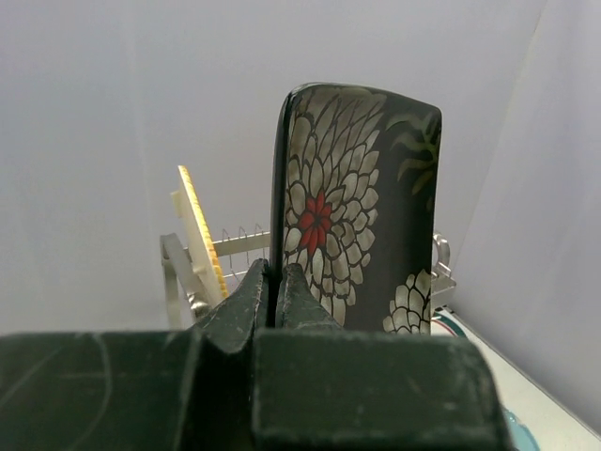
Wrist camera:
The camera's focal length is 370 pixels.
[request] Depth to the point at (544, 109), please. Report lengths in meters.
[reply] 0.803 metres
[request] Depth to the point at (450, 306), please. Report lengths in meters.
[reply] 1.117 metres
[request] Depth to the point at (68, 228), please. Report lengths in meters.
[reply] 0.591 metres
